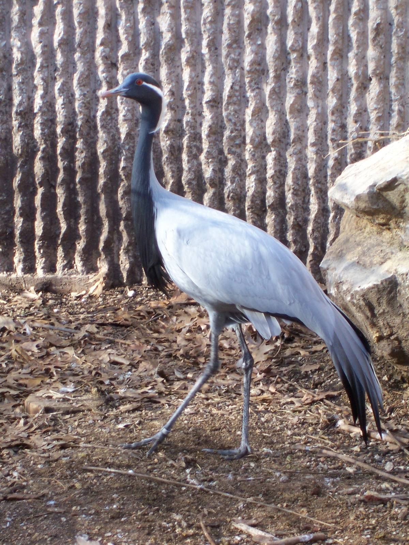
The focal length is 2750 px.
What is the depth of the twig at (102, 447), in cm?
609.4
